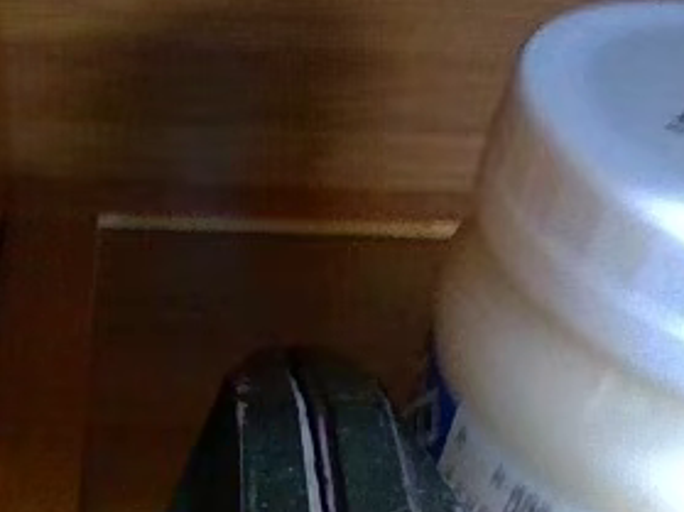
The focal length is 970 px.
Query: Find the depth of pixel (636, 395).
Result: 0.081 metres
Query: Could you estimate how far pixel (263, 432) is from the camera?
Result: 0.081 metres
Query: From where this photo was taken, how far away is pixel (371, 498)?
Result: 0.076 metres
